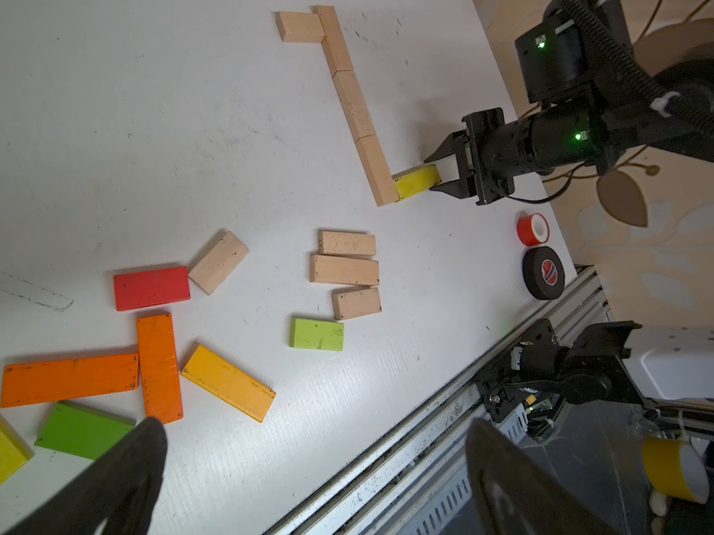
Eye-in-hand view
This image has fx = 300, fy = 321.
* **the green block at (80, 432) offset left or right of the jaws:** 185 mm left.
* **fingertips to the orange block at (65, 379):** 248 mm.
* **the green block at (80, 432) offset from the gripper tips along pointing direction:** 94 mm.
